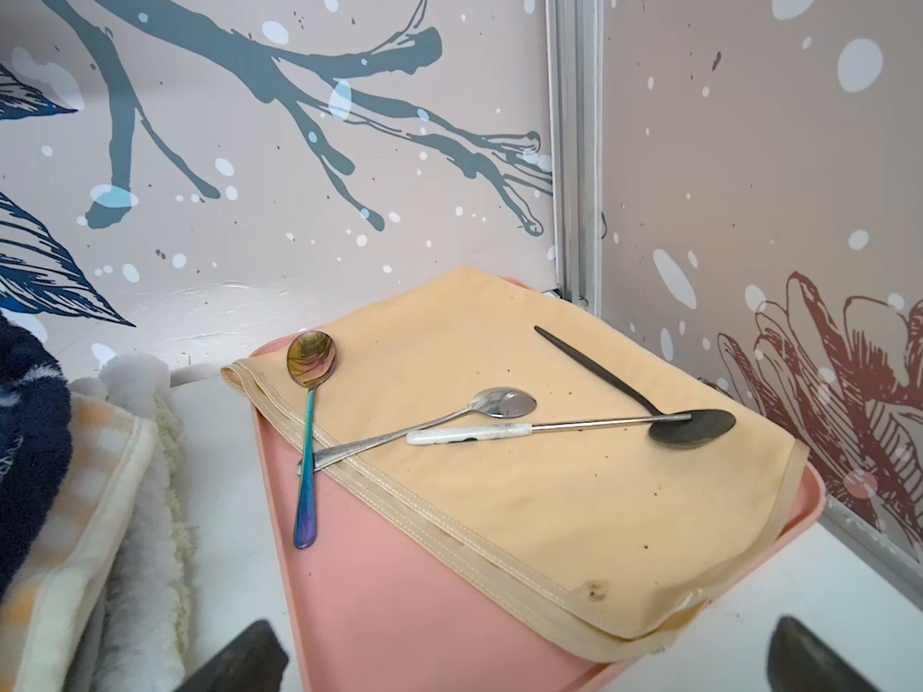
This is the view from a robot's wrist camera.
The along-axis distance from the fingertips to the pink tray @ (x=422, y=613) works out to 91 millimetres.
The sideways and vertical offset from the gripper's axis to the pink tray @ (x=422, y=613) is 46 millimetres left and 109 millimetres down.
